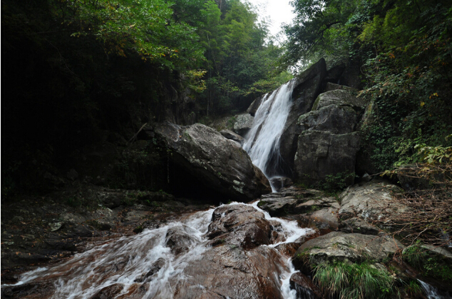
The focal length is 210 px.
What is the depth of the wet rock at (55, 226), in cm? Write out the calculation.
Edge pixels: (49, 226), (62, 224)
Physical span ≈ 33.0 cm
Span in the image = √((62 - 49)² + (226 - 224)²) = 13 px
Distance from the camera = focal length × physical span / span in the image = 210 × 33.0 / 13 = 533.1 cm
